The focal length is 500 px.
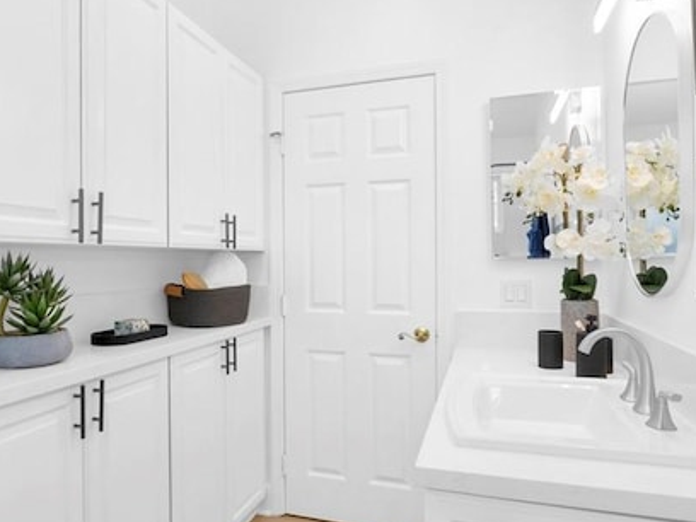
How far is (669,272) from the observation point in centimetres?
137

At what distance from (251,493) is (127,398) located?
1.07m

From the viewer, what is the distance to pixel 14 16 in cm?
126

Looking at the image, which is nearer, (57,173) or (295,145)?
(57,173)

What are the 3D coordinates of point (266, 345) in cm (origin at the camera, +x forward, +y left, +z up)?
(255, 42, -44)

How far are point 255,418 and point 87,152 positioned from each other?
1465 mm

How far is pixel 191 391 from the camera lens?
1893 mm

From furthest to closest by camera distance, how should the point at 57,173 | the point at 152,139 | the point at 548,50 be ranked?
1. the point at 548,50
2. the point at 152,139
3. the point at 57,173

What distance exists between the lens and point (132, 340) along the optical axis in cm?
179

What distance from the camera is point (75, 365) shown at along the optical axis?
139 centimetres

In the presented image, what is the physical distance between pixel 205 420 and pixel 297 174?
1.26m

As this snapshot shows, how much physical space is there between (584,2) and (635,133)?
0.98 metres

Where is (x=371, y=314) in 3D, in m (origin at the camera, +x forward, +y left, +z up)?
(2.43, -0.11, -0.26)

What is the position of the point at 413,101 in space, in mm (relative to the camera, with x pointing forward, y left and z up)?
(2412, -305, 754)

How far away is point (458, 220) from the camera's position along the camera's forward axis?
7.72ft

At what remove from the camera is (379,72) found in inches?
96.0

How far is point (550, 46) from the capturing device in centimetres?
228

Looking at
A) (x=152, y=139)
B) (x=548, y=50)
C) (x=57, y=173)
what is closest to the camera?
(x=57, y=173)

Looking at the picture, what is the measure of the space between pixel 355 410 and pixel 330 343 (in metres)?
0.35

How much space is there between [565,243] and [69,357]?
1601mm

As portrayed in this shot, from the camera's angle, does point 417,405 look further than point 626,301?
Yes

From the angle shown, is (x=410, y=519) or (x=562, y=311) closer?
(x=562, y=311)

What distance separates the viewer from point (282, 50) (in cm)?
265
